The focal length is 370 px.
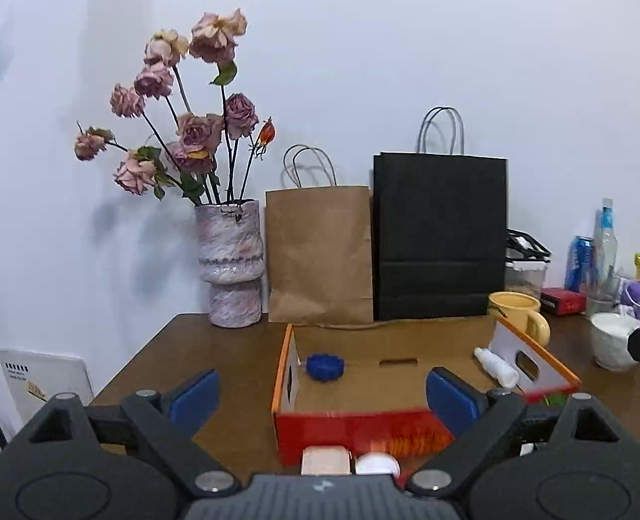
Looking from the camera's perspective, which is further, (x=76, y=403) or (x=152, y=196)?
(x=152, y=196)

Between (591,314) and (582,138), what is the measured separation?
42.1cm

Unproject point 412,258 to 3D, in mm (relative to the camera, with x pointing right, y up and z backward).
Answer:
(169, 5, -666)

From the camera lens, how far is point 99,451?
0.192 ft

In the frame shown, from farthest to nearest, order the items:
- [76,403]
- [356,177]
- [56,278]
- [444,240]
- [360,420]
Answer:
[56,278] → [356,177] → [444,240] → [360,420] → [76,403]

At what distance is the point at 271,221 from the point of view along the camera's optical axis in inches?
28.97

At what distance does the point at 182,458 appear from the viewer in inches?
2.53

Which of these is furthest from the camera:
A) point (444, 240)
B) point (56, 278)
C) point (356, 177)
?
point (56, 278)

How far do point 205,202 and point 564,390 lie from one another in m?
0.67

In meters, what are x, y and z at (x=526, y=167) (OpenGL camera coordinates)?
(0.462, 0.214, -0.725)

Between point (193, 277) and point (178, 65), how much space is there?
0.48 meters

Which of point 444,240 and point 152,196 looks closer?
point 444,240

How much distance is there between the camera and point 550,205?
74.0 centimetres

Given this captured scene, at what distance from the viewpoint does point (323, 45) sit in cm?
68.9

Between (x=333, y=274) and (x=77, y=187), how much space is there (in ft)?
2.17

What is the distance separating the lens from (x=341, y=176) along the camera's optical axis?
2.447 ft

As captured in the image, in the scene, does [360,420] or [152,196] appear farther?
[152,196]

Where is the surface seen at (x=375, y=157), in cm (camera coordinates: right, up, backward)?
(10.4, 19.2, -67.1)

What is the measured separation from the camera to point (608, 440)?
62mm

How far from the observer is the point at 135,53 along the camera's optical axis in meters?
0.70

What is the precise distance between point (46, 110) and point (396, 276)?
37.87 inches

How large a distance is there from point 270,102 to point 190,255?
37.2cm

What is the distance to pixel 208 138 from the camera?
0.55 m
